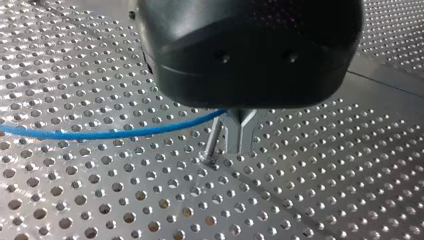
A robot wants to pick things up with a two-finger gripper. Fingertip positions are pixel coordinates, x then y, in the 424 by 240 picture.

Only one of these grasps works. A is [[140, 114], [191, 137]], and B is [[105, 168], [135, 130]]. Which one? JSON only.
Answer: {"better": "B", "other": "finger_hits_object"}

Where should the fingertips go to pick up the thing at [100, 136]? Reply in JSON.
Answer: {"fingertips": [[115, 174], [141, 125]]}

